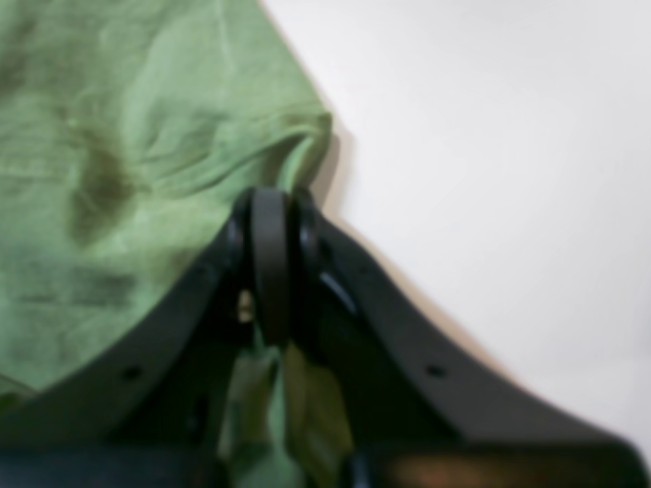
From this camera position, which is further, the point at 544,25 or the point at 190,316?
the point at 544,25

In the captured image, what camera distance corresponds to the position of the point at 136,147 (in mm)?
118

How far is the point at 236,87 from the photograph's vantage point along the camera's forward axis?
0.368ft

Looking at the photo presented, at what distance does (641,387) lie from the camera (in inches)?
3.79

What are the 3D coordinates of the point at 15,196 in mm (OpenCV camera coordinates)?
(-103, -16, 113)

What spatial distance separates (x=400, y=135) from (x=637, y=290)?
70 mm

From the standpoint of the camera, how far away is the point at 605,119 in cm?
10.4

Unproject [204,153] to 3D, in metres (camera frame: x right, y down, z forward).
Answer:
(-0.038, -0.029, 0.114)

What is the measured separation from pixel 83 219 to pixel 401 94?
106mm

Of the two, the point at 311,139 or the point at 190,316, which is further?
the point at 311,139

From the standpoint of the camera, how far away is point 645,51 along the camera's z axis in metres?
0.105

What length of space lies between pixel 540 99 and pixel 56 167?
0.484ft

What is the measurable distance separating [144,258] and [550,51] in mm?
129

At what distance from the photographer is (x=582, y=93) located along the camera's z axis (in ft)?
0.345

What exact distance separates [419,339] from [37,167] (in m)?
0.129

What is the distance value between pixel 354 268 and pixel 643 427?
0.080m

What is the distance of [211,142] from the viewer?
4.47 inches

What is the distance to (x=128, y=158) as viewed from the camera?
0.388 ft

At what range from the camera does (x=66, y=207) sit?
0.112m

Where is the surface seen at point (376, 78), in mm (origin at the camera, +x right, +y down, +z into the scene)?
(14, -49, 111)
